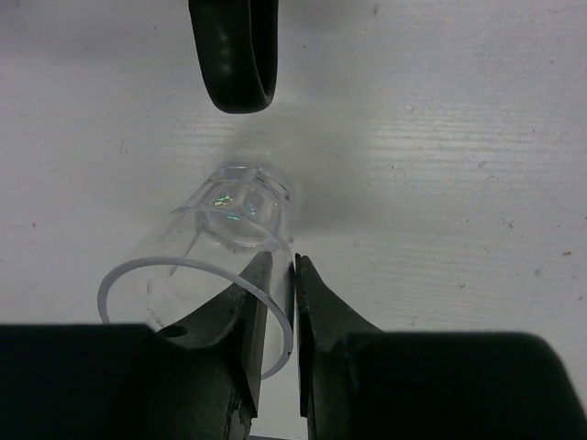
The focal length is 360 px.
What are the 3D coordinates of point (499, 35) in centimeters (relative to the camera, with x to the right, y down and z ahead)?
(7.4, -6.9, 13.0)

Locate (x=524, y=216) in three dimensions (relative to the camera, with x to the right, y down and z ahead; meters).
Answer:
(0.104, -0.003, 0.164)

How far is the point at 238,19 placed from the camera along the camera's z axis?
7.4 cm

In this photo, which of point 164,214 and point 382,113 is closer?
point 382,113

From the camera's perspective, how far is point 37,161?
176 mm

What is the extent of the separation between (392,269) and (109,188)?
150 mm

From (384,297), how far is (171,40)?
16.0cm

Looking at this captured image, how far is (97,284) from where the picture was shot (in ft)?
0.70

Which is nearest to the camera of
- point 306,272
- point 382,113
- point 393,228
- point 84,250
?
point 306,272

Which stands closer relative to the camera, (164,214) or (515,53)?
(515,53)

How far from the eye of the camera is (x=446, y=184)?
160mm

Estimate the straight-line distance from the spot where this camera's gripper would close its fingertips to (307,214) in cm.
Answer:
4.1

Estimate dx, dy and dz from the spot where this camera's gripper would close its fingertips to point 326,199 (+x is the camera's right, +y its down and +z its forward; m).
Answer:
(0.021, -0.035, 0.022)

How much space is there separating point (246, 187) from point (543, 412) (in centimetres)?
14.9

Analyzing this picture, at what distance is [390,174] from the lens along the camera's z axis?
0.528ft

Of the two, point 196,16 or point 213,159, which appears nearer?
point 196,16

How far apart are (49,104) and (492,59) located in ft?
0.62

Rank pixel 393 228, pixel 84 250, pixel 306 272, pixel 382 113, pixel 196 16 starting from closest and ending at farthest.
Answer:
pixel 196 16
pixel 306 272
pixel 382 113
pixel 393 228
pixel 84 250

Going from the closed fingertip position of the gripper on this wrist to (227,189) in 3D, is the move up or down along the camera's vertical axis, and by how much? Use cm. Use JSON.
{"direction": "up", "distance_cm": 4.0}

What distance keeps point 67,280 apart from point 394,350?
236mm

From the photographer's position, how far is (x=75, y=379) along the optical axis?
0.03m

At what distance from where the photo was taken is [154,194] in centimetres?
17.9

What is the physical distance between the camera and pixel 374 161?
0.521 feet

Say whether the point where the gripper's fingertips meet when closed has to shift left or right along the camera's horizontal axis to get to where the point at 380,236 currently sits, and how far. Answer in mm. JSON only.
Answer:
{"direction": "right", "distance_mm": 48}

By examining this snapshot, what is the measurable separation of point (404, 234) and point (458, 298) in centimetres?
5.1

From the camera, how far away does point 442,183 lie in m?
0.16

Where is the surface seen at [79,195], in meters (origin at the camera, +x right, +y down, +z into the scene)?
(-0.114, -0.014, 0.184)
